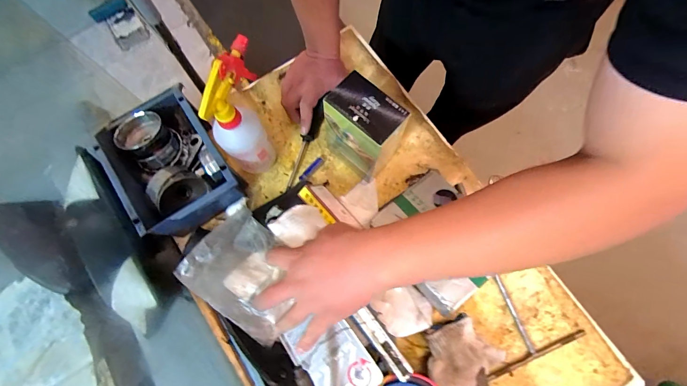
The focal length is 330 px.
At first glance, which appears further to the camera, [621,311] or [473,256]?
[621,311]

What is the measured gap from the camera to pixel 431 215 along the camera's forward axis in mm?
325

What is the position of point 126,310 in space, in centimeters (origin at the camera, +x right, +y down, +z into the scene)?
(-33.1, 17.9, 50.5)

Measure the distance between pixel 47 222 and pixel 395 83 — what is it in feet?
2.746

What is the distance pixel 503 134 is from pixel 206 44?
1.473 meters

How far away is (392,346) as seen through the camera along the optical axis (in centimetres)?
40.3

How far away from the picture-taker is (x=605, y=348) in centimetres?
54.7

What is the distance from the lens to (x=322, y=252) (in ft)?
1.200

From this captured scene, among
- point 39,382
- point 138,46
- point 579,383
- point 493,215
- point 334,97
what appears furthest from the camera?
point 138,46

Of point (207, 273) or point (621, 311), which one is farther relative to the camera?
point (621, 311)

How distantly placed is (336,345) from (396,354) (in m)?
0.073

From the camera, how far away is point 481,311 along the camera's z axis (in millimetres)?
563

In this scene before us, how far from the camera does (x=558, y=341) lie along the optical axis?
548 millimetres

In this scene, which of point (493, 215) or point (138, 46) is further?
point (138, 46)

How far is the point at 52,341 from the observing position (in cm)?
87.6

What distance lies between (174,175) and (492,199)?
443 mm

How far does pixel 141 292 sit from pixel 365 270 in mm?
381

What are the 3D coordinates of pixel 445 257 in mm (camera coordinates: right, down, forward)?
(95, 60, 309)

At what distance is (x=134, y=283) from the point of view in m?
0.486

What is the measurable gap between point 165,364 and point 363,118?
20.32 inches

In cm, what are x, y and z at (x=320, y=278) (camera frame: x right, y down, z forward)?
(-2.4, 9.0, 34.9)

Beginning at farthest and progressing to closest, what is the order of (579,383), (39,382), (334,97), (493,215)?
(39,382), (579,383), (334,97), (493,215)

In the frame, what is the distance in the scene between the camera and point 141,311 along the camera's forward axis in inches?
20.50
